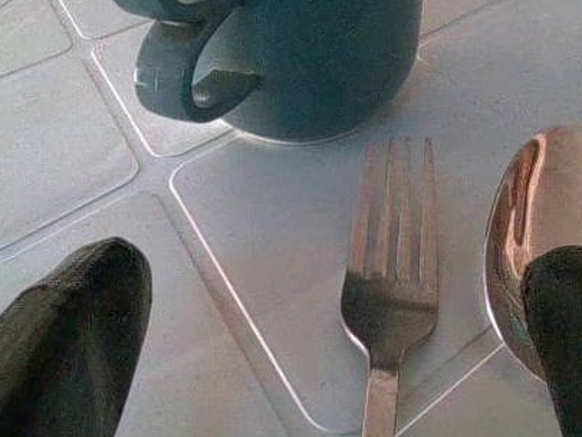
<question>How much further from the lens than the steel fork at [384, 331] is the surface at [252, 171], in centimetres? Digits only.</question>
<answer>4.1</answer>
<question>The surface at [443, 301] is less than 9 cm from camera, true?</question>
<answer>nope</answer>
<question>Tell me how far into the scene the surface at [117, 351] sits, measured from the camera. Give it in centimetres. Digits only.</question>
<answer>8.6</answer>
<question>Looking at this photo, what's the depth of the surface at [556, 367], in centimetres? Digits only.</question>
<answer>9.0</answer>
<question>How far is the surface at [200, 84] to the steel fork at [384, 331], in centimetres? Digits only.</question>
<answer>7.9</answer>
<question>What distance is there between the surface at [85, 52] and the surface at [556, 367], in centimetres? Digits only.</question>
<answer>21.1</answer>
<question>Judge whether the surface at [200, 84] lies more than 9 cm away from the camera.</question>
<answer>yep</answer>
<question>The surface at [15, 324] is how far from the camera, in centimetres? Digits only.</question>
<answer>6.9</answer>
